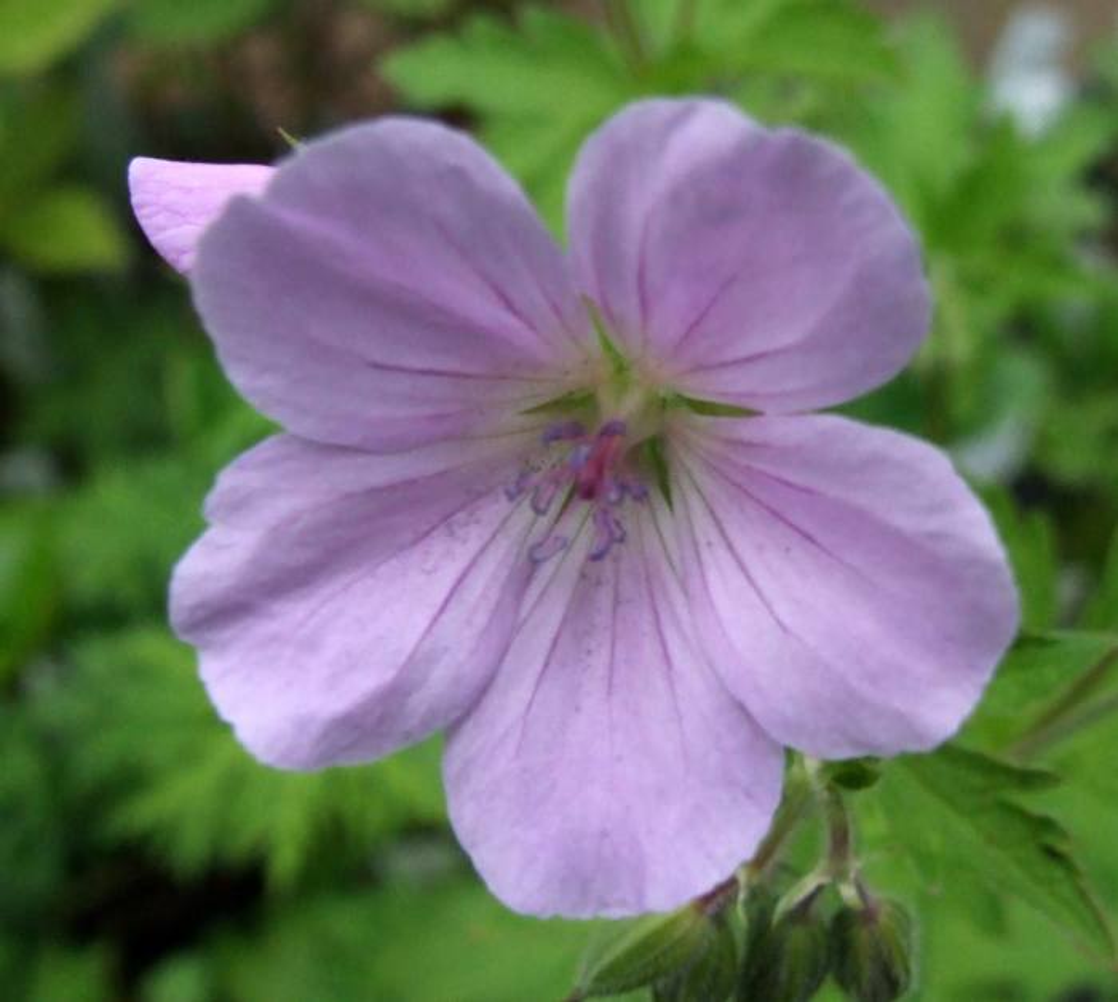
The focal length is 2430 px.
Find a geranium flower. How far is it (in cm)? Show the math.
Position in the image: (578, 485)
Edges: (131, 171), (936, 740)
Size in pixels = sqrt((936 - 131)^2 + (740 - 171)^2) = 986 px
Physical size ≈ 3.6 cm
Distance = focal length * physical size / size in pixels = 2430 * 3.6 / 986 = 8.9 cm
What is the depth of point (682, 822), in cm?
8.8
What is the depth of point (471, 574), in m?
0.093
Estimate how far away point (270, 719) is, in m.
0.089
